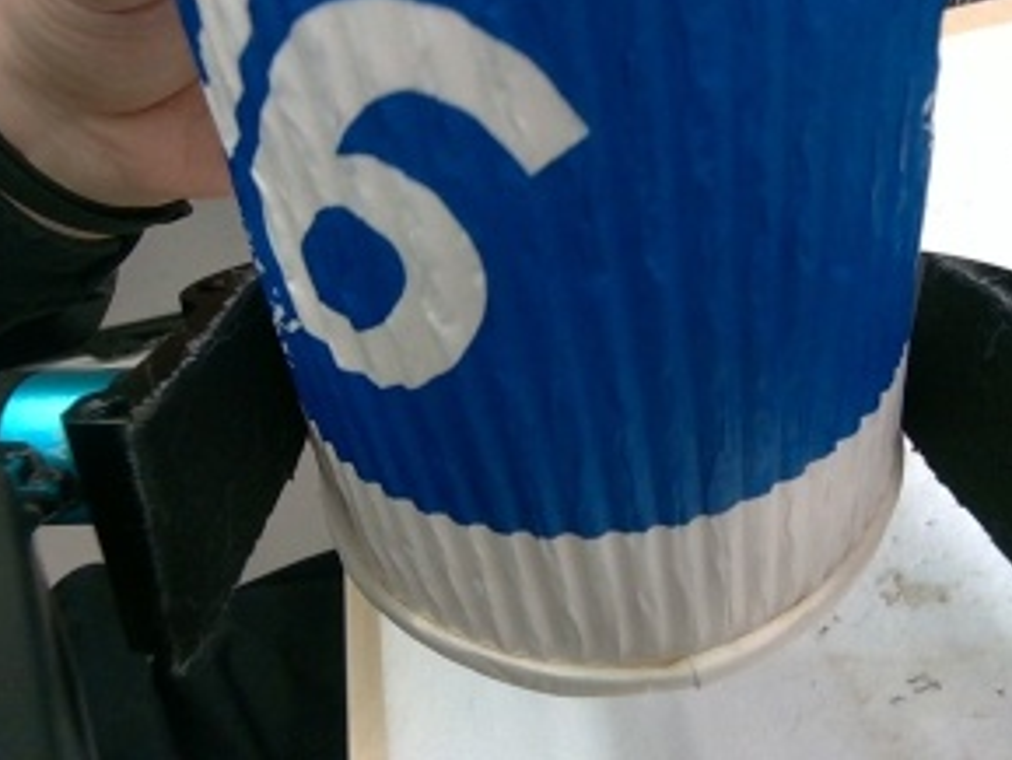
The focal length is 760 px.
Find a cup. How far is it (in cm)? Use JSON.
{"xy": [576, 120], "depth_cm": 5.4}
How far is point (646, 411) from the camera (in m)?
0.066
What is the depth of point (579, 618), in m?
0.080
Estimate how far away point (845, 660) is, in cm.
23.5
